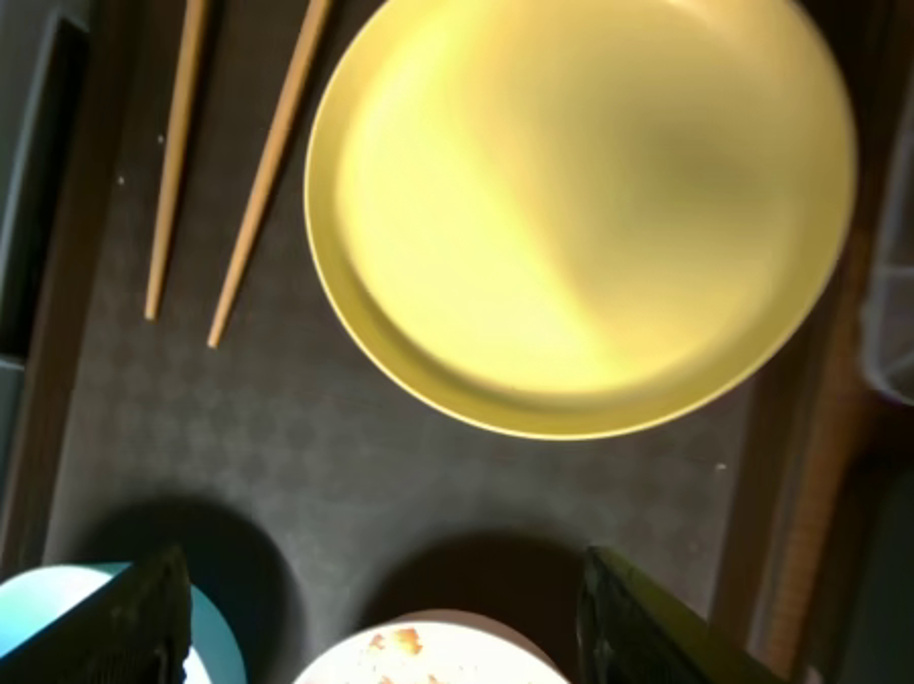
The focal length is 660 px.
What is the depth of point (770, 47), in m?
0.223
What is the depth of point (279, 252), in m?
0.275
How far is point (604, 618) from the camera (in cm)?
8.5
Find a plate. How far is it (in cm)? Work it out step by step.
Location: (581, 161)
Edges: (307, 219), (847, 219)
Size in the image = 847 − 307 = 540 px
Real size ≈ 18.4 cm
Distance = focal length × real size / size in the image = 660 × 18.4 / 540 = 22.5 cm
